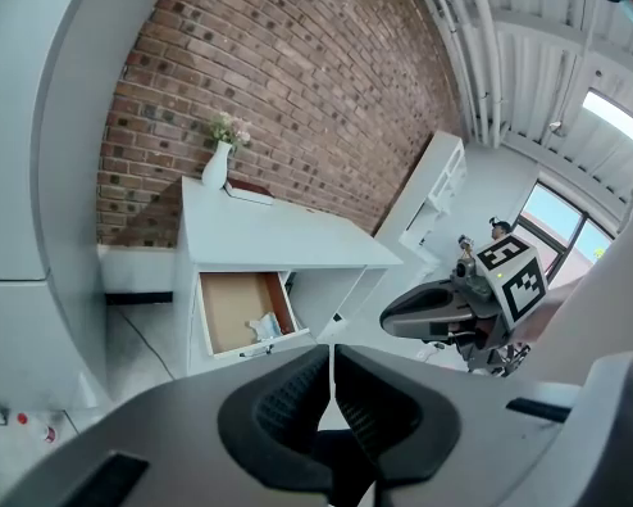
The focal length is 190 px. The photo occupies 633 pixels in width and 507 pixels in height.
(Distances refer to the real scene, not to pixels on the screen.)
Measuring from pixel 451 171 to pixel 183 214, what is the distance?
2193mm

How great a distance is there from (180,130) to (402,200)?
1807 millimetres

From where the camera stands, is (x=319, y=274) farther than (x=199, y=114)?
Yes

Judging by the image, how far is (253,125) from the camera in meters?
0.785

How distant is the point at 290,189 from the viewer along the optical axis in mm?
1126

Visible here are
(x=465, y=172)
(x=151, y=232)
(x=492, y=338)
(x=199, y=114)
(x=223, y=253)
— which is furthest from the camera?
(x=465, y=172)

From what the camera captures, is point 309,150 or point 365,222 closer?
point 309,150

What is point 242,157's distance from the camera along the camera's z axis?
855mm

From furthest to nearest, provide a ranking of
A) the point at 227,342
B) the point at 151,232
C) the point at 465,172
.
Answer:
the point at 465,172
the point at 151,232
the point at 227,342

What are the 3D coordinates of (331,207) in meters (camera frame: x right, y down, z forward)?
(0.108, -0.347, 1.426)

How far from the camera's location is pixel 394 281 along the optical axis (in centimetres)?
179.5

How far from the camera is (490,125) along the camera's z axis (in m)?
1.658

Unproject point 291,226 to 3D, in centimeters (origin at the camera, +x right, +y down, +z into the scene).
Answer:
(-11.2, -12.0, 86.0)

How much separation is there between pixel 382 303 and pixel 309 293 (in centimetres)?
91.3

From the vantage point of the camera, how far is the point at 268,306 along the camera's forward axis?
2.364 feet

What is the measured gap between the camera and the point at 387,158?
145.0 centimetres

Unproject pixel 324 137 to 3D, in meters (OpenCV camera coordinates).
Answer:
(0.041, -0.678, 1.038)

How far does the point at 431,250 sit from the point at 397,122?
1983 mm

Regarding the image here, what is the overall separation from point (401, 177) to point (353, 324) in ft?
4.825

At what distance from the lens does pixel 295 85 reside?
0.760 metres

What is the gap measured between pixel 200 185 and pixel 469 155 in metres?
3.343

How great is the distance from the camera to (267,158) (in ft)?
3.048

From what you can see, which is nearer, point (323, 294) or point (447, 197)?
point (323, 294)
